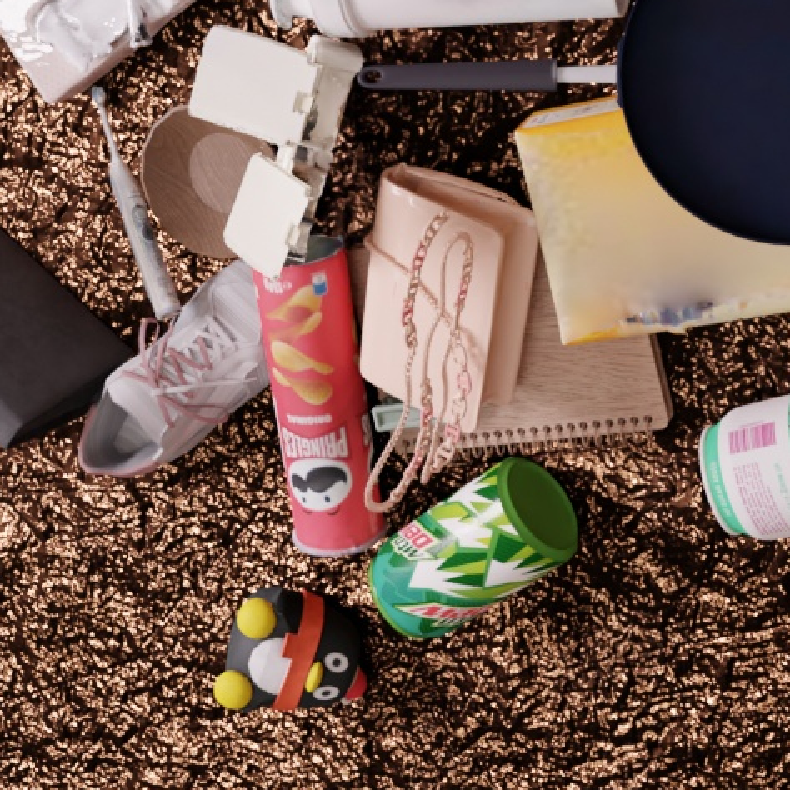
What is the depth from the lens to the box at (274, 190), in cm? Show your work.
Edge pixels: (331, 37), (257, 271)
True size parallel to the image plane ~ 15.6 cm
Size in pixels = sqrt((331 - 257)**2 + (271 - 37)**2) = 245 px
Focal length ~ 1530 px
Distance from the camera = focal length * true size / size in pixels = 1530 * 15.6 / 245 = 97.4 cm
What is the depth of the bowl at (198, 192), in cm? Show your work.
Edge pixels: (227, 128), (186, 248)
True size parallel to the image plane ~ 9.3 cm
Size in pixels = sqrt((227 - 186)**2 + (248 - 128)**2) = 127 px
Distance from the camera = focal length * true size / size in pixels = 1530 * 9.3 / 127 = 112.0 cm
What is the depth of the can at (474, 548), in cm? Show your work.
Edge pixels: (378, 609), (565, 493)
True size parallel to the image plane ~ 15.9 cm
Size in pixels = sqrt((565 - 378)**2 + (609 - 493)**2) = 220 px
Distance from the camera = focal length * true size / size in pixels = 1530 * 15.9 / 220 = 110.6 cm
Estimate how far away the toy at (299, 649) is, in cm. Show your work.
Edge pixels: (214, 681), (367, 681)
True size parallel to the image plane ~ 11.9 cm
Size in pixels = 367 - 214 = 153 px
Distance from the camera = focal length * true size / size in pixels = 1530 * 11.9 / 153 = 119.0 cm
